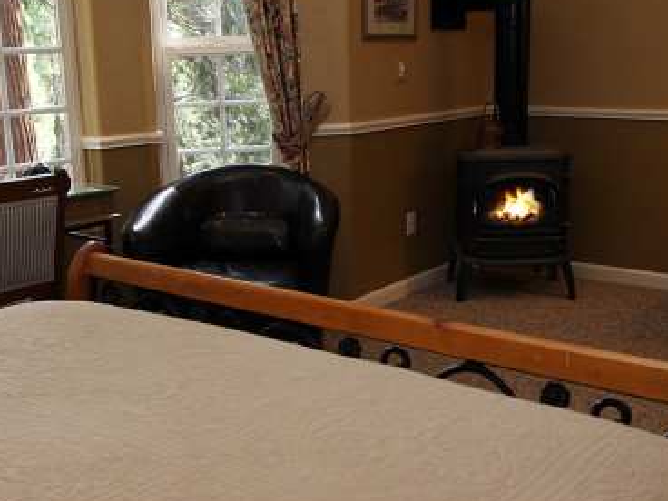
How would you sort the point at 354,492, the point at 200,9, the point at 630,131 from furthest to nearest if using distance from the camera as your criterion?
the point at 630,131
the point at 200,9
the point at 354,492

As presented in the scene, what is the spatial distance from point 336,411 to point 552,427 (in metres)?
0.32

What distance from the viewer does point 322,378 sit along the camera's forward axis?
142 cm

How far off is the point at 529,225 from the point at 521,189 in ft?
0.62

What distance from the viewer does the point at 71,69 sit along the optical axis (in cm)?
363

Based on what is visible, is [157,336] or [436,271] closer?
[157,336]

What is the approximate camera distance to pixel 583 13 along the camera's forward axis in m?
4.56

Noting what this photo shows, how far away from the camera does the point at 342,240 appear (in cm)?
413

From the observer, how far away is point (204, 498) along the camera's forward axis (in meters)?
1.03

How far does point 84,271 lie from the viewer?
2191mm

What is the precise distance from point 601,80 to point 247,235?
2366 millimetres

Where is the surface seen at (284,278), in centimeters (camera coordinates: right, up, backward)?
(-19, -11, -317)

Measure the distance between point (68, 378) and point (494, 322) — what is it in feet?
9.39

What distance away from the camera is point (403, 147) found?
439cm

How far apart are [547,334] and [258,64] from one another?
1.80 metres

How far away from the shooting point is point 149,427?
1.24m

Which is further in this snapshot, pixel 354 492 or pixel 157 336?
pixel 157 336

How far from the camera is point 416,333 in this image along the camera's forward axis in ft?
5.30

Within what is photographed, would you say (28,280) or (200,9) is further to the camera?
(200,9)

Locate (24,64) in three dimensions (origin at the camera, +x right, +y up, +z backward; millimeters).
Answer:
(-1336, 803, -3515)

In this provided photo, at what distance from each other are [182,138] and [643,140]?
2467 mm

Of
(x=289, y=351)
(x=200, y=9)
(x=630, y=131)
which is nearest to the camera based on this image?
(x=289, y=351)

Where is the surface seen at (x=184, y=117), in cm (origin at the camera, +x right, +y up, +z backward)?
(-72, 64, -395)
